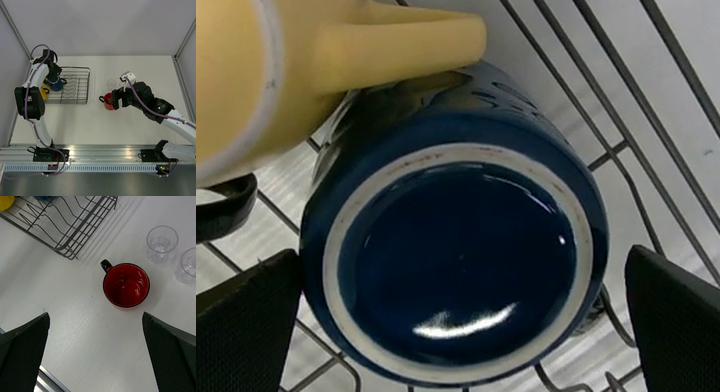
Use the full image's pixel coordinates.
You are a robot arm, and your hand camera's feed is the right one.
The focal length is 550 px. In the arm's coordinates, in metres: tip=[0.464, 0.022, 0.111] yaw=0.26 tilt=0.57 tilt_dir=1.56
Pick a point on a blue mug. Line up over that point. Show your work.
Blue mug: pixel (457, 252)
Spot straight below the gripper: (458, 259)
Error right in the picture ≈ -0.001 m
Error up in the picture ≈ 0.007 m
Picture right, in the arm's axes = (cos(yaw), sin(yaw)) = (cos(0.26), sin(0.26)) = (0.966, 0.257)
Picture up, in the arm's axes = (-sin(yaw), cos(yaw)) = (-0.257, 0.966)
Move = error right * picture right + error up * picture up = -0.001 * (0.966, 0.257) + 0.007 * (-0.257, 0.966) = (-0.003, 0.007) m
Goal = tip + move = (0.464, 0.022) + (-0.003, 0.007) = (0.461, 0.029) m
Distance to move = sqrt((-0.003)^2 + 0.007^2) = 0.008 m
Lined up already (within 0.02 m)? 0.008 < 0.02, so yes
